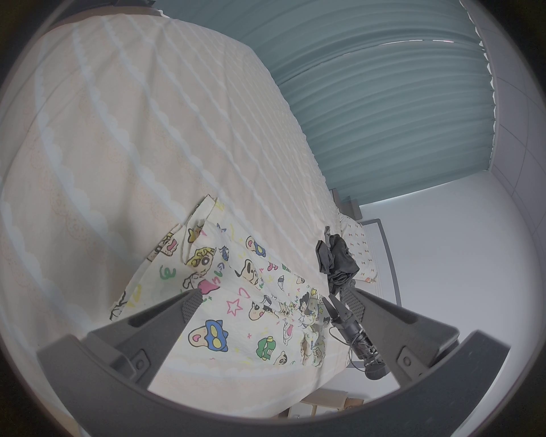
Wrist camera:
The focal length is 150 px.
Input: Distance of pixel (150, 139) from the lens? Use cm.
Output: 14.0 cm.
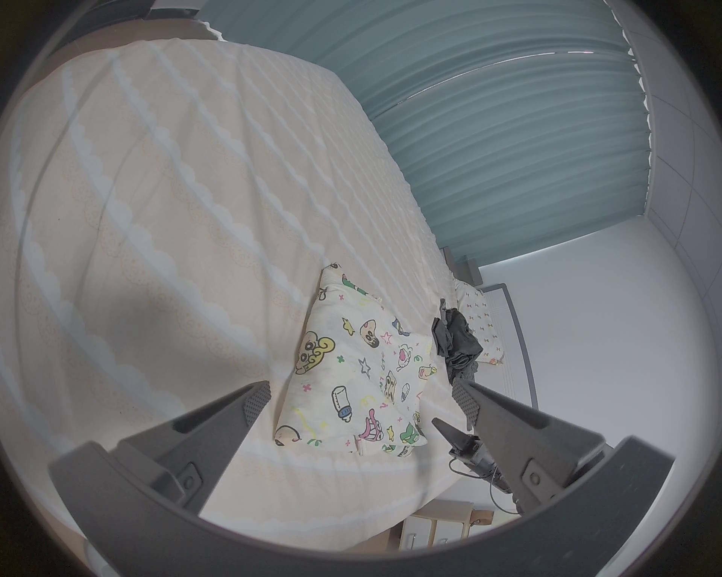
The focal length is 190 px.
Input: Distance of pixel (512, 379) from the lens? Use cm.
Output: 107.2 cm.
